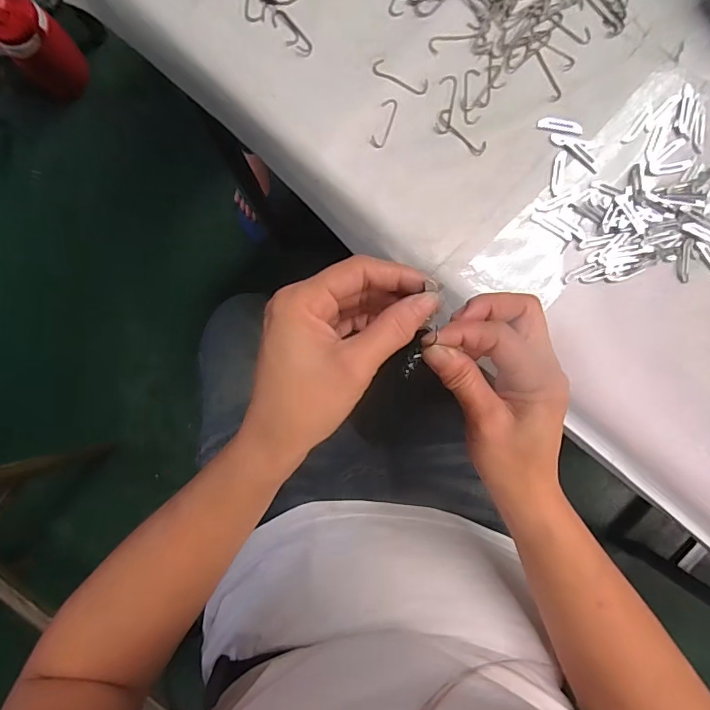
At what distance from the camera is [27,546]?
0.931 metres

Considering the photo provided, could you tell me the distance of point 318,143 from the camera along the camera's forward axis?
0.374m

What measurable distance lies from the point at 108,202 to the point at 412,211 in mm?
1107

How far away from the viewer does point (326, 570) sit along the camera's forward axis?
0.332 m

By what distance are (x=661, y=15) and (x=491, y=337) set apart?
0.323 m

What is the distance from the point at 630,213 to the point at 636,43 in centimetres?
13.1

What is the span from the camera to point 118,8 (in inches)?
15.76

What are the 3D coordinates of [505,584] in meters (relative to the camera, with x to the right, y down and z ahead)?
(0.111, 0.170, 0.331)

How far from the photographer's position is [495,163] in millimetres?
374

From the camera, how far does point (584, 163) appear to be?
14.68 inches

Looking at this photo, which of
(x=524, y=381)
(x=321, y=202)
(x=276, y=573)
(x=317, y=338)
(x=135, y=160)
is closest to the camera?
(x=317, y=338)

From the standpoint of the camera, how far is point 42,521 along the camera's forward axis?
95.0 centimetres

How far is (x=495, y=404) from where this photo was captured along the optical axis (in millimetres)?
252

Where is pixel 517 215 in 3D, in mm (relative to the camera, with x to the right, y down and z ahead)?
(127, -106, 373)

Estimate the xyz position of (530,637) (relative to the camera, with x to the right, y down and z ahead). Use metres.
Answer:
(0.121, 0.196, 0.307)

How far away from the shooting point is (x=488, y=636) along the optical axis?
0.296 meters

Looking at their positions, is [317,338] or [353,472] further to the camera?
[353,472]

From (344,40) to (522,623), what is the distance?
454mm

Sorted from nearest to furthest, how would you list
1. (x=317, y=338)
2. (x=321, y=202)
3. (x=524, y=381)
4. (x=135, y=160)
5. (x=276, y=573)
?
(x=317, y=338) < (x=524, y=381) < (x=276, y=573) < (x=321, y=202) < (x=135, y=160)

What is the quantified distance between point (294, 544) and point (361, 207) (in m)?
0.267

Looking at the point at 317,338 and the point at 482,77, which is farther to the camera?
the point at 482,77

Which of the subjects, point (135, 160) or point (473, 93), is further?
point (135, 160)

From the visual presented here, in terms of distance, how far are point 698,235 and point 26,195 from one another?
1413mm
